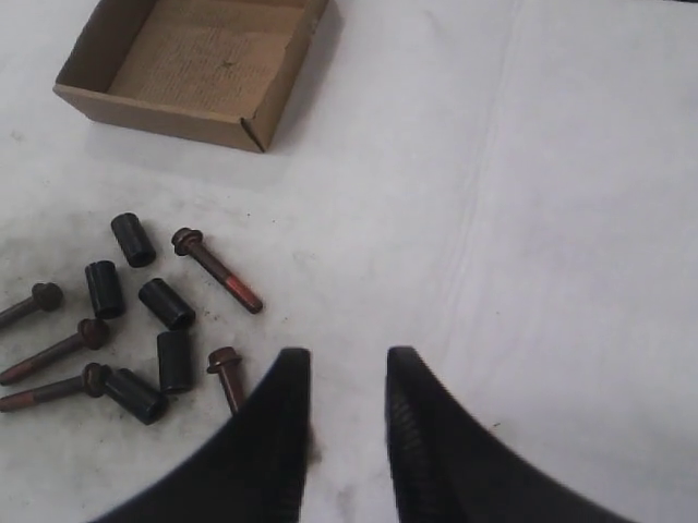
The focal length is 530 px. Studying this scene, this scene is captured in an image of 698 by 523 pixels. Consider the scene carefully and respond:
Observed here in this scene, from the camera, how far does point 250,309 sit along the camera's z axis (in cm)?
32.0

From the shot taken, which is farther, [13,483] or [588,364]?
[13,483]

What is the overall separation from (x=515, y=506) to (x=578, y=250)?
0.266m

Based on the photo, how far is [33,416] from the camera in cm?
32.7

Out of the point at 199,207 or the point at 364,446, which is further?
the point at 199,207

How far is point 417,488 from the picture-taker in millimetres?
87

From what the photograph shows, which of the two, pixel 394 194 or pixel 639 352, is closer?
pixel 639 352

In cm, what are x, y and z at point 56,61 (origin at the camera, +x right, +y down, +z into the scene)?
(-24.2, -14.5, 44.4)

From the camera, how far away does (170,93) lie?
1.328ft

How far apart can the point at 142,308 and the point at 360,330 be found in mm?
142

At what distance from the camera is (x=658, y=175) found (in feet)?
1.027

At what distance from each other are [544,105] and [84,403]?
13.37 inches

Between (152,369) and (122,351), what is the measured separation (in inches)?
0.96

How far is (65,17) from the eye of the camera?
462 millimetres

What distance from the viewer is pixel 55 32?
1.502 ft

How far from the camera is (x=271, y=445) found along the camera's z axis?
0.078 meters

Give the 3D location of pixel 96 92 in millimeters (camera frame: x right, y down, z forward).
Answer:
(-174, -100, 370)
